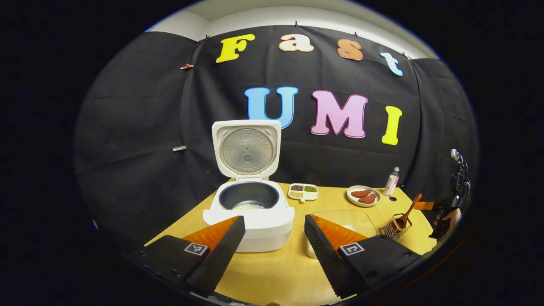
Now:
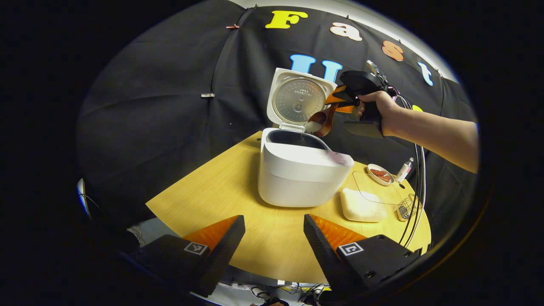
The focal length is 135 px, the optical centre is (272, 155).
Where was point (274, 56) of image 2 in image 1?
[230, 95]
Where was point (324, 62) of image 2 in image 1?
[278, 90]
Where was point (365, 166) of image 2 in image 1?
[345, 191]
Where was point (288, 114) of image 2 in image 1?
[240, 166]
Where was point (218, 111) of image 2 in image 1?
[193, 162]
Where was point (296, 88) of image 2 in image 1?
[237, 140]
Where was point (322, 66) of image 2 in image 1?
[277, 95]
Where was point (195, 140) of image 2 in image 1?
[178, 190]
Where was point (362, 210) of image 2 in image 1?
hidden
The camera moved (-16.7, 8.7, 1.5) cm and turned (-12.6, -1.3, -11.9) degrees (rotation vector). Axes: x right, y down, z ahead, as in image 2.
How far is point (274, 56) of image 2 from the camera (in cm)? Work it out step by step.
Match in image 1: (230, 95)
Lens distortion: too large to triangulate
Depth by eye ≈ 66.4 cm
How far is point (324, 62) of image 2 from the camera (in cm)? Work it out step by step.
Match in image 1: (278, 90)
Lens distortion: too large to triangulate
Depth by eye ≈ 60.1 cm
